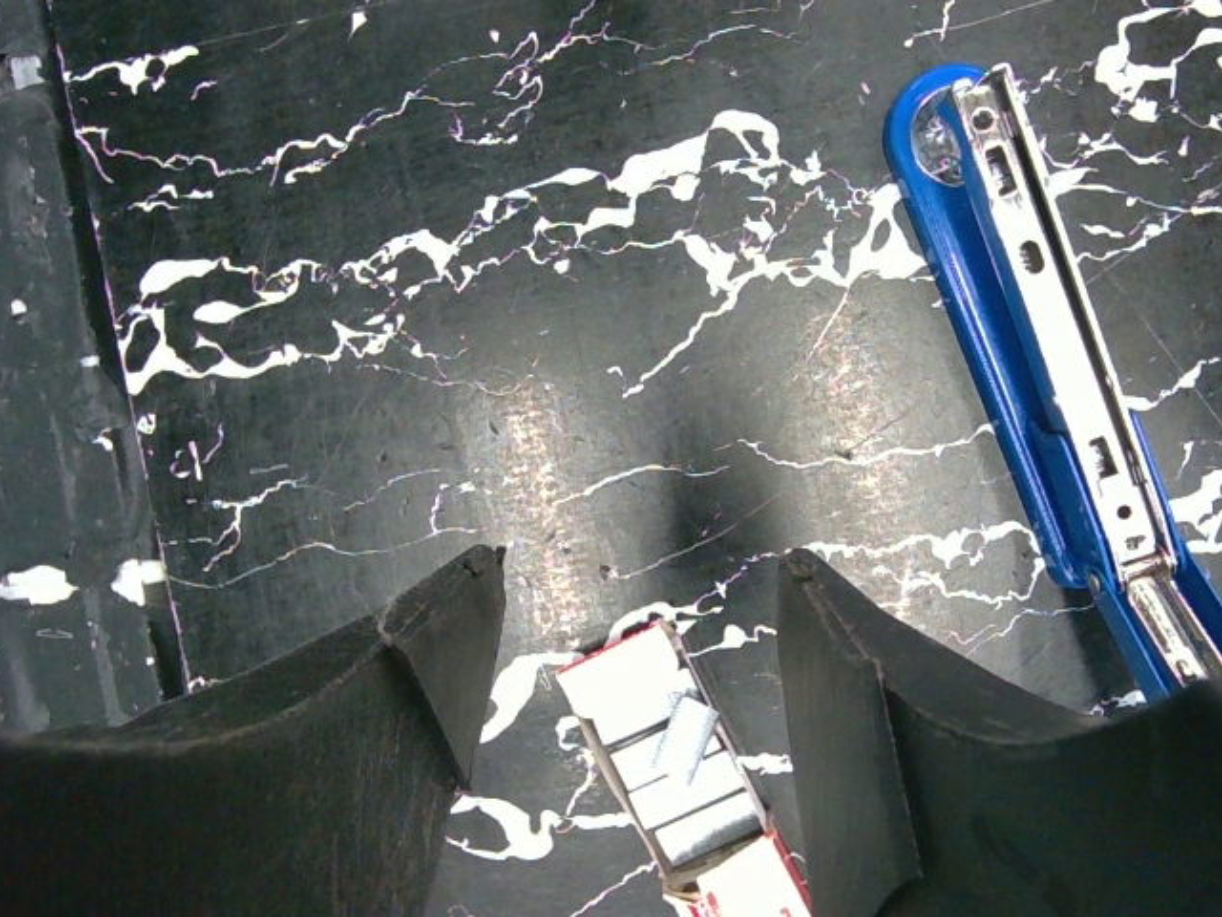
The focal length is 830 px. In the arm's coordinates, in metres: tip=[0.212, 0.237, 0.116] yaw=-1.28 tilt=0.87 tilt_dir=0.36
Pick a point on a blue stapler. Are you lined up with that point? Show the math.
Blue stapler: pixel (959, 142)
Going straight down, the gripper lands at: (673, 524)
Error right in the picture ≈ 0.078 m
Error up in the picture ≈ 0.102 m
Picture right, in the arm's axes = (cos(yaw), sin(yaw)) = (cos(-1.28), sin(-1.28)) = (0.287, -0.958)
Picture up, in the arm's axes = (-sin(yaw), cos(yaw)) = (0.958, 0.287)
Move = error right × picture right + error up × picture up = 0.078 × (0.287, -0.958) + 0.102 × (0.958, 0.287) = (0.120, -0.045) m
Goal = tip + move = (0.212, 0.237) + (0.120, -0.045) = (0.332, 0.192) m
Distance to move = √(0.120² + (-0.045)²) = 0.128 m
Lined up (within 0.02 m)? 0.128 ≥ 0.02, so no
